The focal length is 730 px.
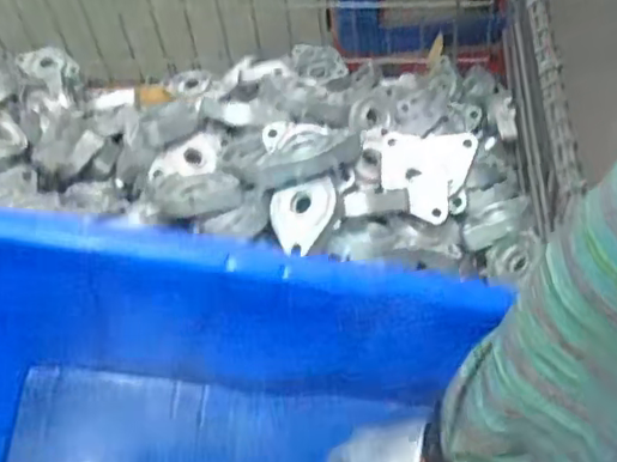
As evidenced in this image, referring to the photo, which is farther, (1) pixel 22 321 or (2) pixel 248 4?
(2) pixel 248 4

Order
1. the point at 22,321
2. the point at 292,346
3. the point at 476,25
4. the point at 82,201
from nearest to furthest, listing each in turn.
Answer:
1. the point at 22,321
2. the point at 292,346
3. the point at 82,201
4. the point at 476,25

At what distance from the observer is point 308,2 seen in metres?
1.069

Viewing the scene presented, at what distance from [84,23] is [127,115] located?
0.279 metres

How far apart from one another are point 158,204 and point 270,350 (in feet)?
0.577

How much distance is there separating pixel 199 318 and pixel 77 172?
1.029 ft

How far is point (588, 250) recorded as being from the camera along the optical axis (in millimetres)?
317

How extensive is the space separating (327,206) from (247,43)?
60.3 centimetres

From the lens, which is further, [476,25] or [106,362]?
[476,25]

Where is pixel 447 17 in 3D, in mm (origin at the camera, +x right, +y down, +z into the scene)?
(204, -315, 1053)

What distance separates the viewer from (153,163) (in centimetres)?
75.7

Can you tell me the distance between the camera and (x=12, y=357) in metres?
0.603

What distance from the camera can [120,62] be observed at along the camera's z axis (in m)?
1.171

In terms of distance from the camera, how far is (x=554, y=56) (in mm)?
658

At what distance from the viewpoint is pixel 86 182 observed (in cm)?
85.8

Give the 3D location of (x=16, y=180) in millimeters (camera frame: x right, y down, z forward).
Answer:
(-310, -55, 807)

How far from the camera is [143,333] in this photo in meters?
0.629

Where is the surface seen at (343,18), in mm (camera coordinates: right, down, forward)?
(54, -332, 1127)

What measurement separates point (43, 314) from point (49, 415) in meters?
0.087

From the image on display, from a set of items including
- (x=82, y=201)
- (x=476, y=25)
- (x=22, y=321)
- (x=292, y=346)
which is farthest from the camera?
(x=476, y=25)

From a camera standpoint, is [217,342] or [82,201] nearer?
[217,342]

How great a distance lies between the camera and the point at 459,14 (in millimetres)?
1052

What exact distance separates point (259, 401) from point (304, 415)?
44 mm
